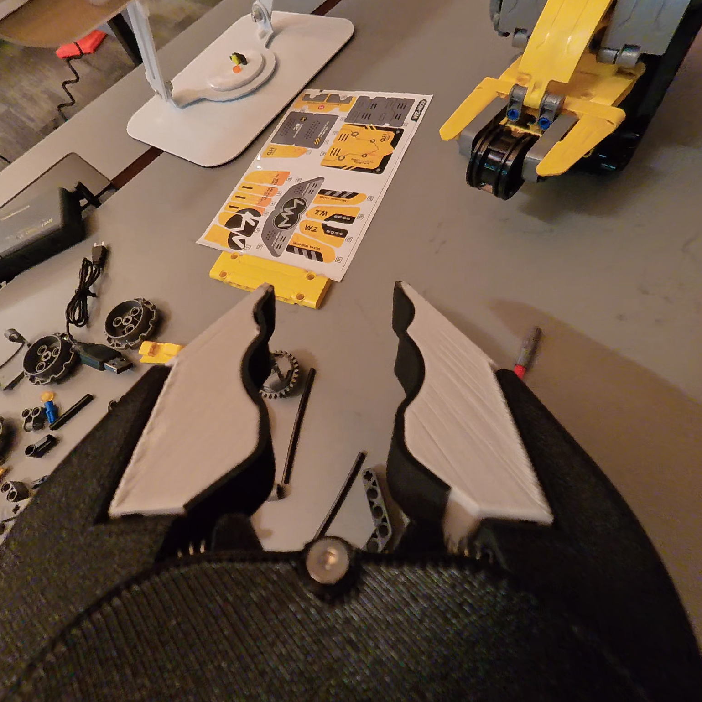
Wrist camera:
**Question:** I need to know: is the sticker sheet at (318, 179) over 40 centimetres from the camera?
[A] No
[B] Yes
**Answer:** A

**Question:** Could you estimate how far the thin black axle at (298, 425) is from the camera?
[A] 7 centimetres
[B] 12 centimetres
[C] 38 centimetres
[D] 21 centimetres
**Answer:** D

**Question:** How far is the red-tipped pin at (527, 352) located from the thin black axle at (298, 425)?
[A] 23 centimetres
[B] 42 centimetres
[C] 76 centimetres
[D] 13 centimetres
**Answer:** D

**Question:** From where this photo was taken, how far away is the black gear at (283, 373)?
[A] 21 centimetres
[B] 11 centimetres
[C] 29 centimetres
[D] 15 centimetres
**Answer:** A

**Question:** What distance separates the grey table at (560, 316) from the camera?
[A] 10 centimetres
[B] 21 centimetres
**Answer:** B

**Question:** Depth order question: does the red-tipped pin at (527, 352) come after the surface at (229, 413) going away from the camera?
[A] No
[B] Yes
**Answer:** B

